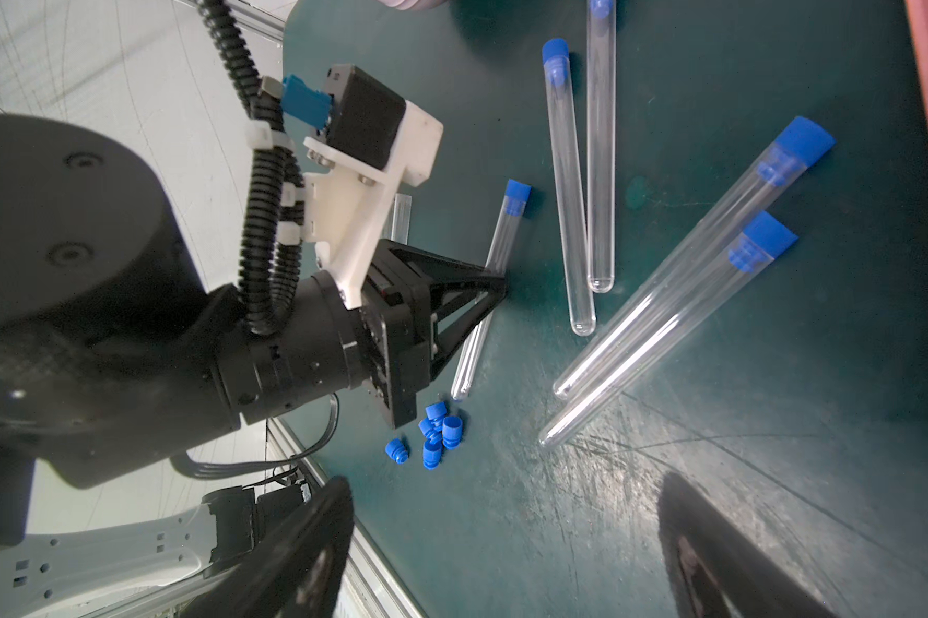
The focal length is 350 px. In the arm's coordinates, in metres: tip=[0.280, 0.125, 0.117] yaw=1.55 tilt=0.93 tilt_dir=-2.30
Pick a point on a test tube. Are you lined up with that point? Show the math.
Test tube: at (555, 49)
Going straight down, the gripper lands at: (663, 422)
Offset right in the picture ≈ -0.049 m
Offset up in the picture ≈ 0.201 m
Picture right, in the arm's axes = (cos(yaw), sin(yaw)) = (cos(1.55), sin(1.55)) = (0.021, 1.000)
Picture up, in the arm's axes = (-sin(yaw), cos(yaw)) = (-1.000, 0.021)
Move = offset right × picture right + offset up × picture up = -0.049 × (0.021, 1.000) + 0.201 × (-1.000, 0.021) = (-0.202, -0.045) m
Goal = tip + move = (0.280, 0.125) + (-0.202, -0.045) = (0.078, 0.080) m
Distance to move = √((-0.202)² + (-0.045)²) = 0.207 m
Lined up (within 0.02 m)? 0.207 ≥ 0.02, so no
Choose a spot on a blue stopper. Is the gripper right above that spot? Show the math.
Blue stopper: at (451, 423)
Going straight down, the gripper lands at: (663, 422)
Offset right in the picture ≈ -0.160 m
Offset up in the picture ≈ -0.027 m
Picture right, in the arm's axes = (cos(yaw), sin(yaw)) = (cos(1.55), sin(1.55)) = (0.021, 1.000)
Picture up, in the arm's axes = (-sin(yaw), cos(yaw)) = (-1.000, 0.021)
Move = offset right × picture right + offset up × picture up = -0.160 × (0.021, 1.000) + (-0.027) × (-1.000, 0.021) = (0.024, -0.161) m
Goal = tip + move = (0.280, 0.125) + (0.024, -0.161) = (0.304, -0.036) m
Distance to move = √(0.024² + (-0.161)²) = 0.163 m
Lined up (within 0.02 m)? 0.163 ≥ 0.02, so no
